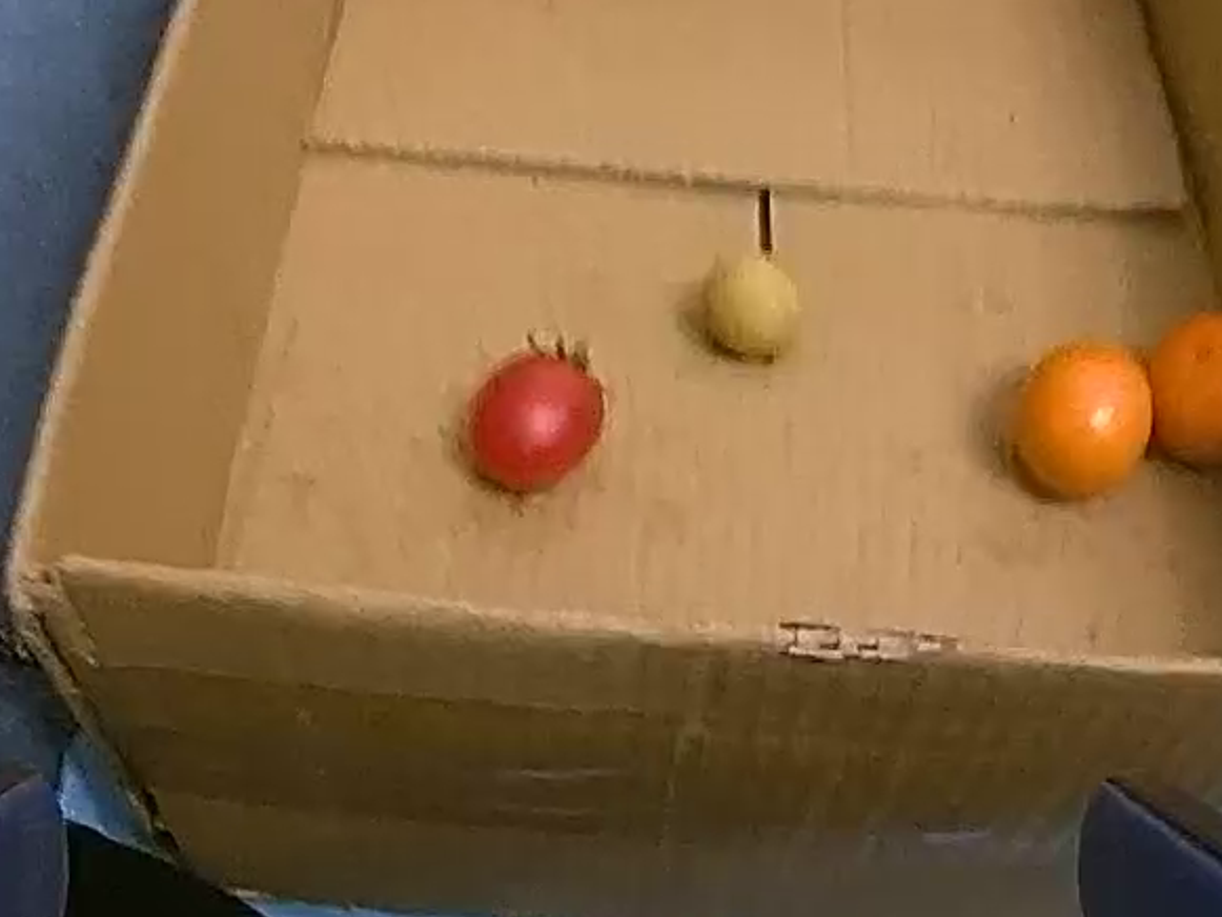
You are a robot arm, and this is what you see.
Confirm or deny: the red fruit located at (539, 409) is wider than 84 mm. (Y/N)
N

At what distance from the camera does the small yellowish fruit located at (749, 303) appear?
407 mm

